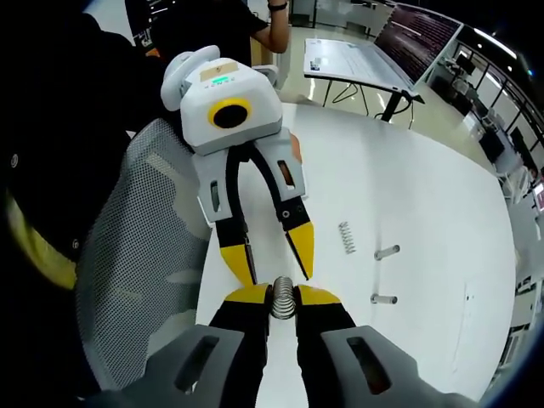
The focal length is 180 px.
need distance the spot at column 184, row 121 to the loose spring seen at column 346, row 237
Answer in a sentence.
Measured in 3D, the distance from the spot at column 184, row 121 to the loose spring seen at column 346, row 237 is 26.9 centimeters.
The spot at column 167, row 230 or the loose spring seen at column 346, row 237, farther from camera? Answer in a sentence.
Of the two, the spot at column 167, row 230 and the loose spring seen at column 346, row 237, the farther is the loose spring seen at column 346, row 237.
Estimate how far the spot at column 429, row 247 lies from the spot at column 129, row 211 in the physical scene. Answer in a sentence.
As the crow flies, the spot at column 129, row 211 to the spot at column 429, row 247 is 50.7 centimeters.
